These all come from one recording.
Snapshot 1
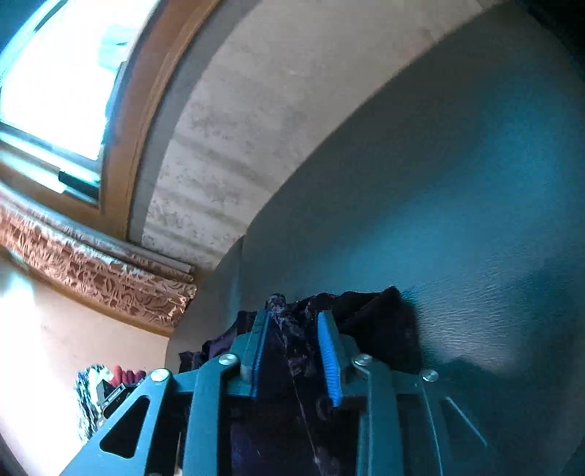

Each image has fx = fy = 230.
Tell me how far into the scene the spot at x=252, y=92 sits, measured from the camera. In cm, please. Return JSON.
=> {"value_cm": 33.5}
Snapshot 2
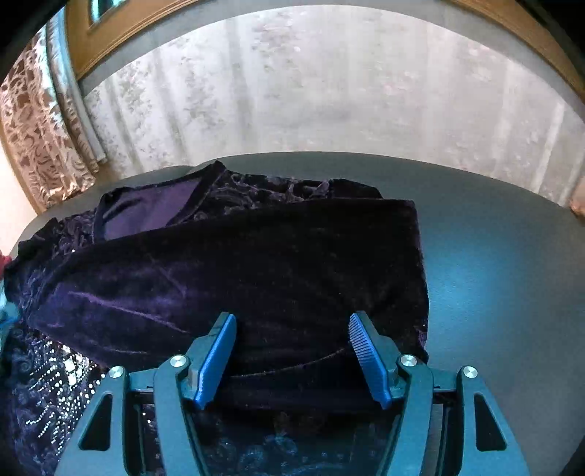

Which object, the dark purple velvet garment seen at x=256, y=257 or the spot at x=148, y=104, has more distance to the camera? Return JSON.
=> {"value": "spot at x=148, y=104"}
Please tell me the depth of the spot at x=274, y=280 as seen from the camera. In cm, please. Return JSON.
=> {"value_cm": 11.6}
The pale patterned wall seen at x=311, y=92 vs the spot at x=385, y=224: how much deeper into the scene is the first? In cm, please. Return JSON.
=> {"value_cm": 16.3}
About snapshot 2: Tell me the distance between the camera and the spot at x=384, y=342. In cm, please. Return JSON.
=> {"value_cm": 7.6}
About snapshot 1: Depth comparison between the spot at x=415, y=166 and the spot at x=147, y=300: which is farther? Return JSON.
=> {"value": "spot at x=147, y=300"}
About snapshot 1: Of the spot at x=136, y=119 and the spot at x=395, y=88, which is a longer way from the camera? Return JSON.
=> {"value": "spot at x=136, y=119"}
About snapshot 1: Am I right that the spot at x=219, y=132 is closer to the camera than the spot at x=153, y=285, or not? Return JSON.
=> {"value": true}
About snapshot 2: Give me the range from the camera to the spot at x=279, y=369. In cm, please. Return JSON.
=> {"value_cm": 9.1}
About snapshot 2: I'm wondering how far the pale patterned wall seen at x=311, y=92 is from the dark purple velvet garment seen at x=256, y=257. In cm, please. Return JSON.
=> {"value_cm": 31.6}
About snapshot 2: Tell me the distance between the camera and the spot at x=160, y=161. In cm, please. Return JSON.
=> {"value_cm": 44.5}
